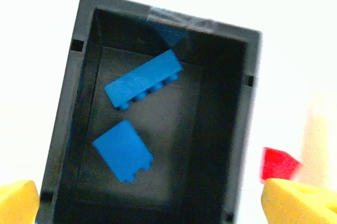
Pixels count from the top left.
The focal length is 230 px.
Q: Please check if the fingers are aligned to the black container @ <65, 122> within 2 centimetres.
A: Nope
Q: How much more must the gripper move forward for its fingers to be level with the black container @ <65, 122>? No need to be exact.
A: 5 centimetres
